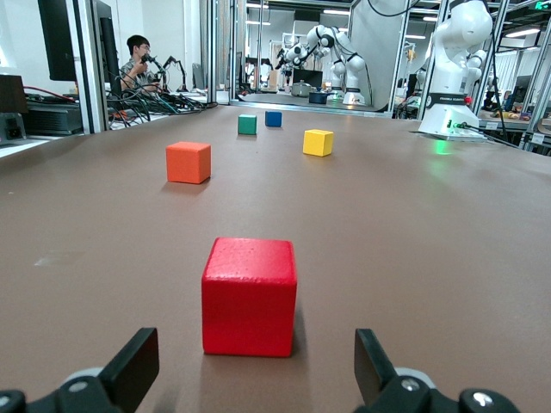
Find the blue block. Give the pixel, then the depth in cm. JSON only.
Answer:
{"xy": [275, 118], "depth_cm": 115.5}

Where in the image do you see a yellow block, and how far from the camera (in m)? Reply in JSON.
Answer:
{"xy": [317, 143], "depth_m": 0.716}

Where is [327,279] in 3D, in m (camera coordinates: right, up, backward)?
(0.039, -0.054, -0.261)

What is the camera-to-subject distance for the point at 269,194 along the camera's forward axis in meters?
0.45

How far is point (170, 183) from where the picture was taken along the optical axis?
46.5 cm

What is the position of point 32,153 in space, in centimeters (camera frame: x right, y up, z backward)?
(-41.9, 9.7, -56.3)

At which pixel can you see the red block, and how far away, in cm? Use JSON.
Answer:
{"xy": [250, 297], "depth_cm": 17.0}

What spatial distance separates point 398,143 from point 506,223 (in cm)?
62.8

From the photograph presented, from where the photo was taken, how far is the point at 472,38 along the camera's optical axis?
1.02 meters

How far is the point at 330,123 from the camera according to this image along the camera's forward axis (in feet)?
4.46

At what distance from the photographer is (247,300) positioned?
170mm

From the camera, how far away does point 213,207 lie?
0.39m

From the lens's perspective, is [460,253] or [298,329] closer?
[298,329]

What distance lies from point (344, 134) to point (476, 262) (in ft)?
2.71

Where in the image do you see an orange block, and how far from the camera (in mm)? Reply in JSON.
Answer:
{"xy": [189, 163], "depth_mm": 461}

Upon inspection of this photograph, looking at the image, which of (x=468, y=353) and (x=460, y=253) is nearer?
(x=468, y=353)

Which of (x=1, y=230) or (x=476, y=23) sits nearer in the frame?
(x=1, y=230)

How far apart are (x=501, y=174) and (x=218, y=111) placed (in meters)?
1.18

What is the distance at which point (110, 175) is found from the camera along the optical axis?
0.48 m

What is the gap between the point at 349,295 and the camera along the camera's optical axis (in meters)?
0.24

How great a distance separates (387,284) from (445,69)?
45.23 inches
